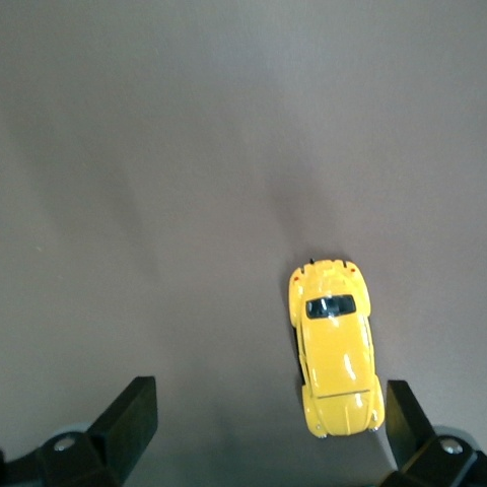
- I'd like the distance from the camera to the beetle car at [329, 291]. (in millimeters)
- About 202 mm.
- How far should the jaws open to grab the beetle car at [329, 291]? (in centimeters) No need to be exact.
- About 4 cm.
